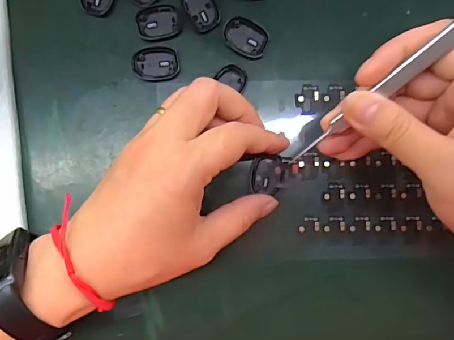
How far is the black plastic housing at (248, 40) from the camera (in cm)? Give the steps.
Edges: (224, 27), (265, 48)
Actual size ≈ 2.8 cm
Apparent size = √((265 − 224)² + (48 − 27)²) = 46 px
Focal length ≈ 420 px
Depth = focal length × actual size / apparent size = 420 × 2.8 / 46 = 25.6 cm
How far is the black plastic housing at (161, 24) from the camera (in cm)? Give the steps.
Edges: (136, 22), (182, 22)
Actual size ≈ 2.8 cm
Apparent size = 182 − 136 = 46 px
Depth = focal length × actual size / apparent size = 420 × 2.8 / 46 = 25.6 cm
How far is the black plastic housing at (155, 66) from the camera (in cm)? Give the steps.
Edges: (131, 64), (178, 64)
Actual size ≈ 2.9 cm
Apparent size = 178 − 131 = 47 px
Depth = focal length × actual size / apparent size = 420 × 2.9 / 47 = 25.9 cm
